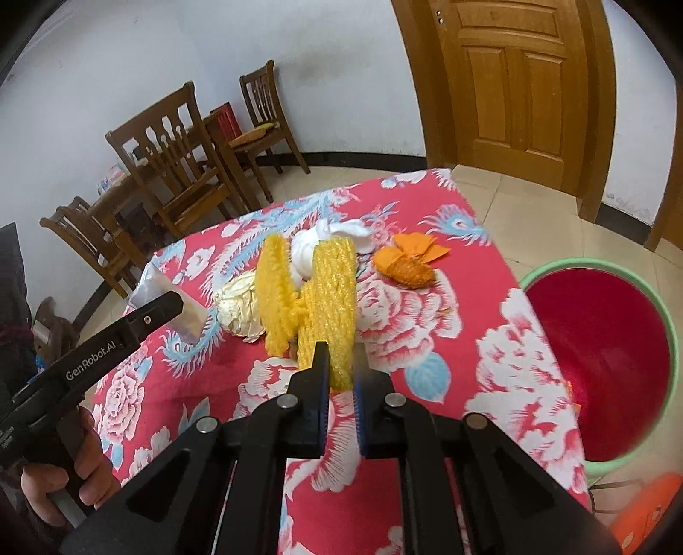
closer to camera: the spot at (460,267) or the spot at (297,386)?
spot at (297,386)
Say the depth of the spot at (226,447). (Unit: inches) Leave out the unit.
2.4
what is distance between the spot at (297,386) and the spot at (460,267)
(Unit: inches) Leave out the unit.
7.8
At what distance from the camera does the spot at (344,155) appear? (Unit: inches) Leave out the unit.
64.6
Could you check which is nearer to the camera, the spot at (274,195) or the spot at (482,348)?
spot at (482,348)
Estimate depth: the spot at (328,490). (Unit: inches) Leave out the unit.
5.3
